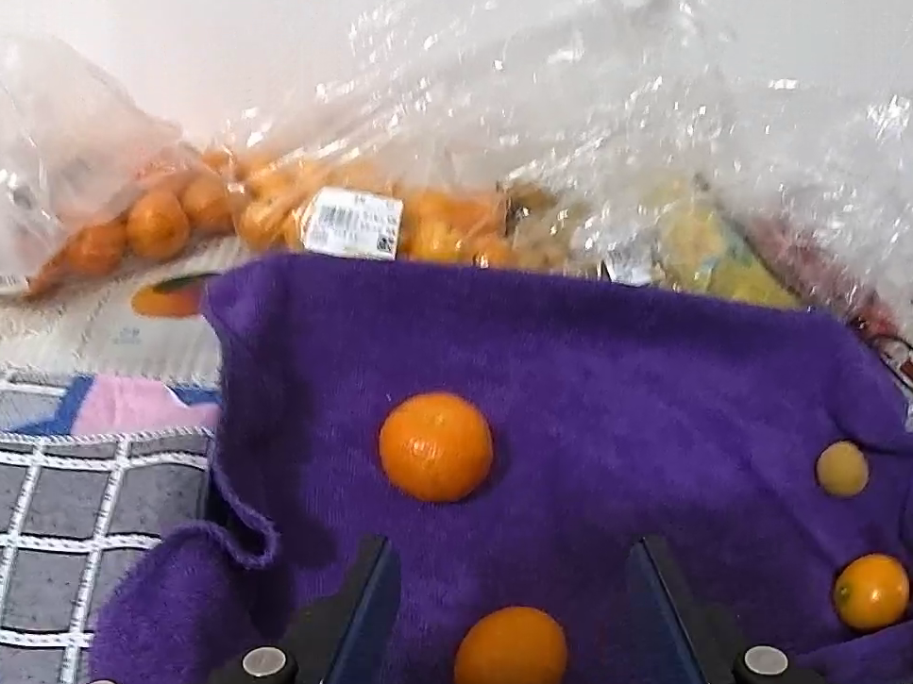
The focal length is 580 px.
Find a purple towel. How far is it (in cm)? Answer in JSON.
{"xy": [636, 413], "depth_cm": 27.6}
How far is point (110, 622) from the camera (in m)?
0.121
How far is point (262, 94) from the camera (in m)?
0.309
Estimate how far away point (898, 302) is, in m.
0.398
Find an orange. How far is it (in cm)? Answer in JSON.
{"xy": [437, 439], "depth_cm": 20.0}
